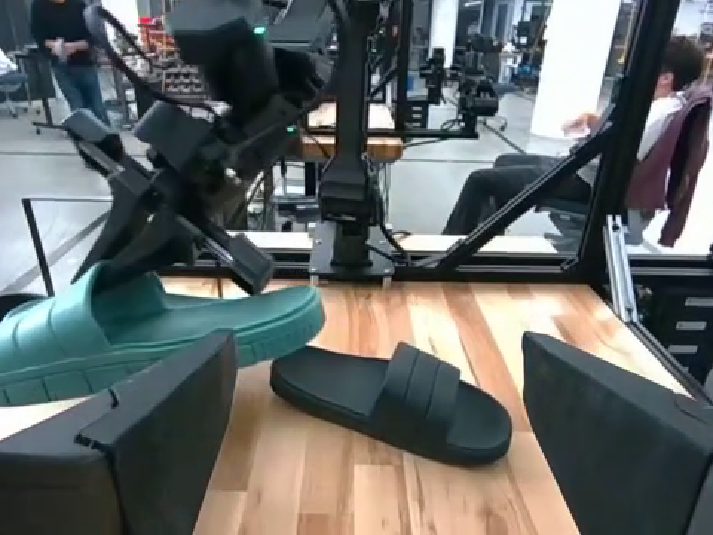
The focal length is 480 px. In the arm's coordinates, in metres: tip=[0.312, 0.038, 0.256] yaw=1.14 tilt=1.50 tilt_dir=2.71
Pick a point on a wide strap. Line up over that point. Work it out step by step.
Wide strap: pixel (415, 406)
Spot straight below the gripper: below the picture
Offset right in the picture ≈ 0.052 m
Offset up in the picture ≈ 0.245 m
Picture right, in the arm's axes = (cos(yaw), sin(yaw)) = (cos(1.14), sin(1.14)) = (0.418, 0.909)
Picture up, in the arm's axes = (-sin(yaw), cos(yaw)) = (-0.909, 0.418)
Move = offset right * picture right + offset up * picture up = 0.052 * (0.418, 0.909) + 0.245 * (-0.909, 0.418) = (-0.201, 0.150) m
Goal = tip + move = (0.312, 0.038) + (-0.201, 0.150) = (0.111, 0.188) m
Length of the move = sqrt((-0.201)^2 + 0.150^2) = 0.251 m
Lined up to begin with (within 0.02 m)? 0.251 >= 0.02, so no
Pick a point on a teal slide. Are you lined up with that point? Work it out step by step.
Teal slide: pixel (77, 339)
Spot straight below the gripper: below the picture
Offset right in the picture ≈ -0.174 m
Offset up in the picture ≈ 0.159 m
Picture right, in the arm's axes = (cos(yaw), sin(yaw)) = (cos(1.14), sin(1.14)) = (0.418, 0.909)
Picture up, in the arm's axes = (-sin(yaw), cos(yaw)) = (-0.909, 0.418)
Move = offset right * picture right + offset up * picture up = -0.174 * (0.418, 0.909) + 0.159 * (-0.909, 0.418) = (-0.217, -0.092) m
Goal = tip + move = (0.312, 0.038) + (-0.217, -0.092) = (0.095, -0.054) m
Length of the move = sqrt((-0.217)^2 + (-0.092)^2) = 0.236 m
Lined up (within 0.02 m)? 0.236 >= 0.02, so no
